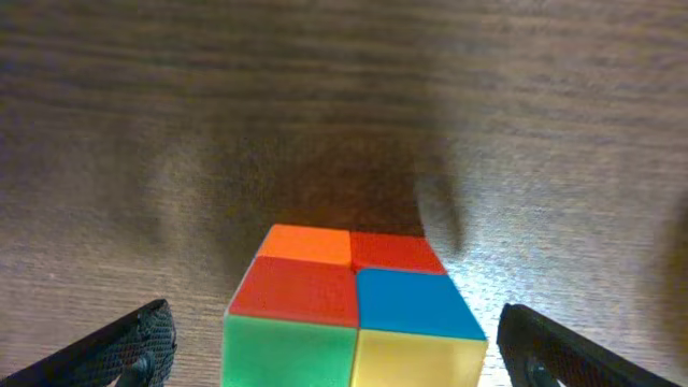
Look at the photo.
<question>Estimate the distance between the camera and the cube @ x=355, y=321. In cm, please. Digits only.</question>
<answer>6.4</answer>
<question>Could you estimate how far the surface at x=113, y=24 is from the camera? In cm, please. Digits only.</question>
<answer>9.7</answer>
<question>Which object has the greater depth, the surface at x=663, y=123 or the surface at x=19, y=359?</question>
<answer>surface at x=19, y=359</answer>
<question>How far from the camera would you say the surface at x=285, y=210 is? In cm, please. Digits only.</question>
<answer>11.0</answer>
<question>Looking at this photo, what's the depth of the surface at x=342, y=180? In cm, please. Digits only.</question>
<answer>10.7</answer>
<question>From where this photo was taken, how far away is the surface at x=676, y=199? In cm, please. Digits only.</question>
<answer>10.9</answer>
